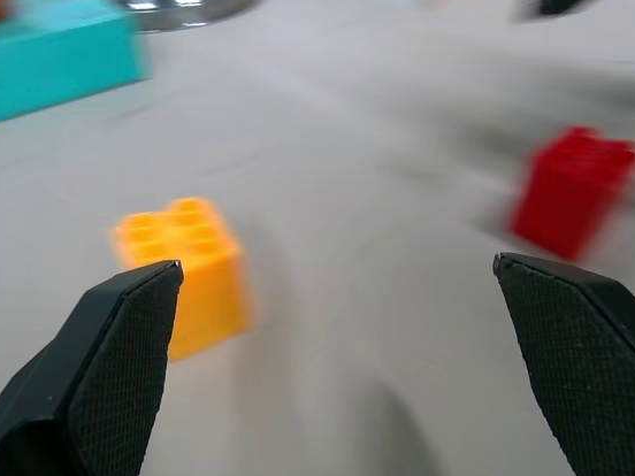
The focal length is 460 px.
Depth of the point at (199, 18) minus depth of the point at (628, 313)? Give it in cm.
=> about 35.2 cm
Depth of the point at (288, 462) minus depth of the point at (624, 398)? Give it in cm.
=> about 5.8 cm
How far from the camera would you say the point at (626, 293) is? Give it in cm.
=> about 7.5 cm
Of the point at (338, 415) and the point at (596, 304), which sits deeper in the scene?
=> the point at (338, 415)
